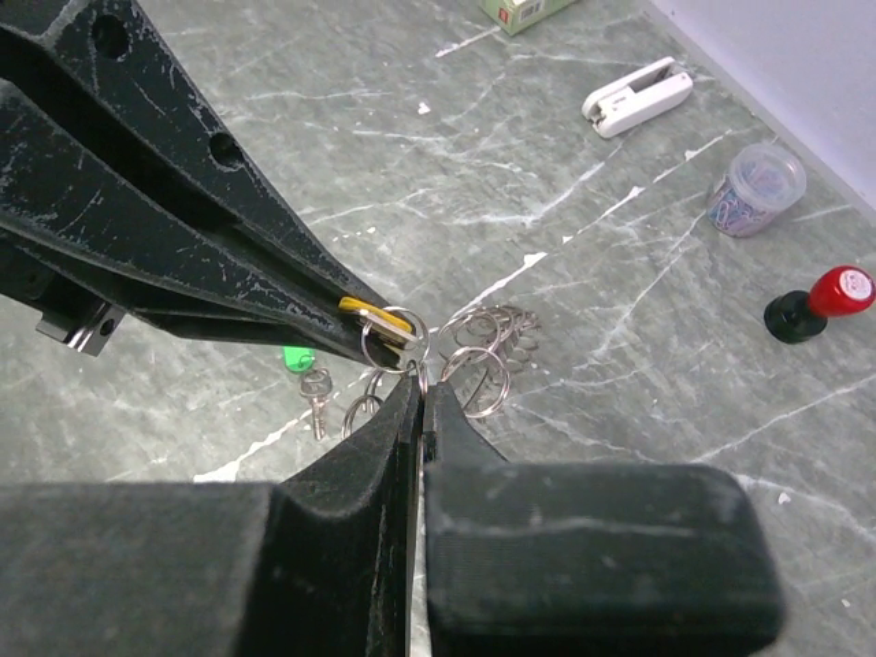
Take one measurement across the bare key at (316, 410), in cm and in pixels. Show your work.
Actual span ≈ 5.2 cm
Edges: (316, 368), (316, 438)
Span in pixels = 438 - 368 = 70 px
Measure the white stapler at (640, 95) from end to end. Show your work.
Actual span ≈ 10.0 cm
Edges: (591, 120), (686, 73)
Span in pixels = sqrt((686 - 591)^2 + (120 - 73)^2) = 106 px
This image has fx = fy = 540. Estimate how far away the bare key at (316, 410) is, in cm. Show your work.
Depth = focal length * actual span / span in pixels = 540 * 5.2 / 70 = 40.1 cm
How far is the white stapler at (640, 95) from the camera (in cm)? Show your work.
Depth = focal length * actual span / span in pixels = 540 * 10.0 / 106 = 50.9 cm
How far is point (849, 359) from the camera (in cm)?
44.0
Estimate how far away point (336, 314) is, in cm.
15.6
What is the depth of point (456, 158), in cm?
47.9
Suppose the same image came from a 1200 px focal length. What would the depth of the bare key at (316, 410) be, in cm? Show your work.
Depth = focal length * actual span / span in pixels = 1200 * 5.2 / 70 = 89.1 cm
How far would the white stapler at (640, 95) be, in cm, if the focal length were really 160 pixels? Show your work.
Depth = focal length * actual span / span in pixels = 160 * 10.0 / 106 = 15.1 cm
